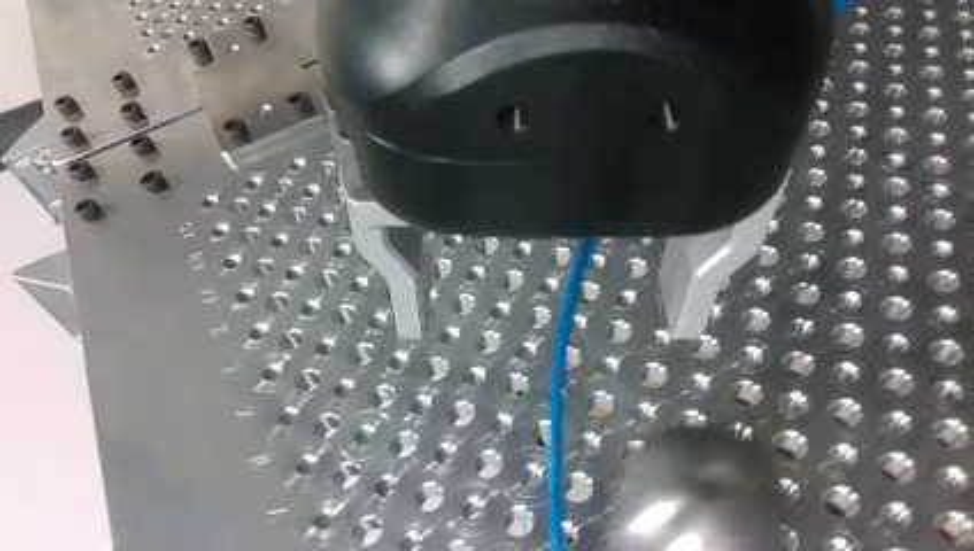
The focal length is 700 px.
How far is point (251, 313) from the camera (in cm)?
26.4
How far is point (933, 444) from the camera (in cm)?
20.2
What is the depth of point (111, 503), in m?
0.225
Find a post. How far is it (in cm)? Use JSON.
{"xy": [690, 492], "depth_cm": 20.3}
